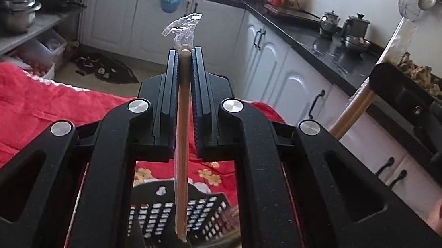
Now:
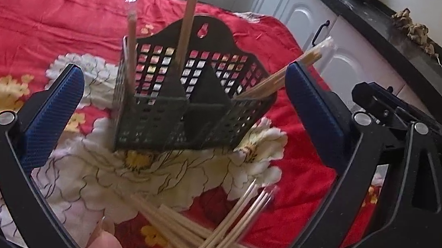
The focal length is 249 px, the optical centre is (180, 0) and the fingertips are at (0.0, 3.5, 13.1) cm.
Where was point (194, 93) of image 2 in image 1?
[160, 243]
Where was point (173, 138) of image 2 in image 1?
out of view
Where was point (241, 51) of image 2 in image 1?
[208, 195]
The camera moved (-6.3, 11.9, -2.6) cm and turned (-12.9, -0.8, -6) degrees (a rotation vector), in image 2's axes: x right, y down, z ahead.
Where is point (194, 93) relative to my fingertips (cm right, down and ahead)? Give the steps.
Same point in image 1: (160, 243)
Lens distortion: too large to triangulate
Estimated depth ≈ 30.4 cm
Right of the camera ≈ 1.8 cm
Down from the camera ≈ 11.9 cm
From the fingertips = (right, down, depth) - fingertips = (1.8, 11.9, 30.4) - (0.0, 3.5, 13.1) = (1.8, 8.4, 17.3) cm
Between the fingers? no
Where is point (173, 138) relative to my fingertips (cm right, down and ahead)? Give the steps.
Same point in image 1: out of view, so can't triangulate
Estimated depth ≈ 25.5 cm
Right of the camera ≈ -0.8 cm
Down from the camera ≈ 15.9 cm
From the fingertips = (right, down, depth) - fingertips = (-0.8, 15.9, 25.5) - (0.0, 3.5, 13.1) = (-0.8, 12.4, 12.4) cm
Between the fingers? no
